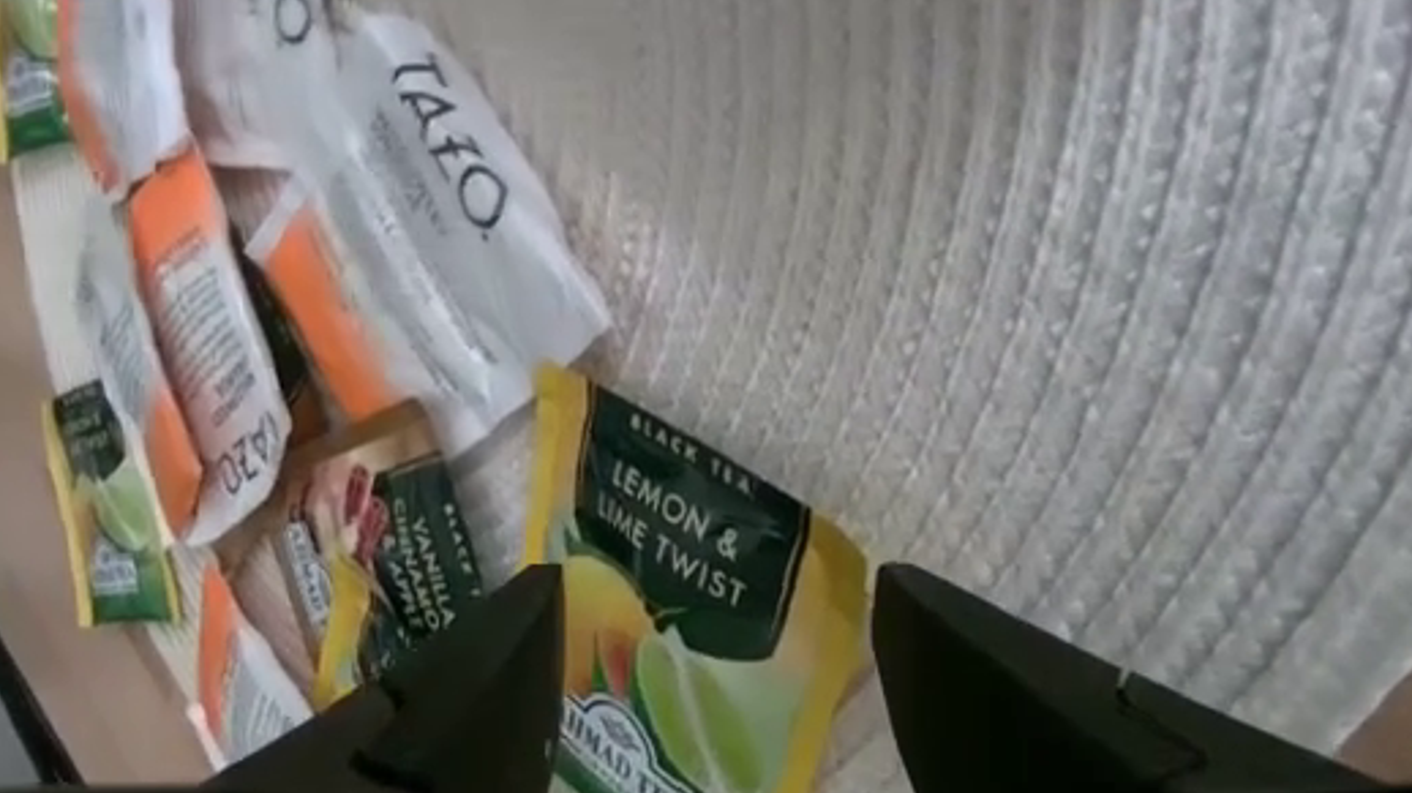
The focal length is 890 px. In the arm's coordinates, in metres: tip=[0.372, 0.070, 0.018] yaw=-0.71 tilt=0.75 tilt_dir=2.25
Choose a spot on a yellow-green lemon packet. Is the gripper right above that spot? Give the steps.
Yellow-green lemon packet: pixel (677, 633)
Going straight down, the gripper lands at: (802, 570)
Offset right in the picture ≈ -0.020 m
Offset up in the picture ≈ -0.015 m
Picture right, in the arm's axes = (cos(yaw), sin(yaw)) = (cos(-0.71), sin(-0.71)) = (0.758, -0.652)
Picture up, in the arm's axes = (-sin(yaw), cos(yaw)) = (0.652, 0.758)
Move = offset right × picture right + offset up × picture up = -0.020 × (0.758, -0.652) + (-0.015) × (0.652, 0.758) = (-0.025, 0.002) m
Target = tip + move = (0.372, 0.070) + (-0.025, 0.002) = (0.347, 0.072) m
Distance to move = √((-0.025)² + 0.002²) = 0.025 m
Lined up (within 0.02 m)? 0.025 ≥ 0.02, so no
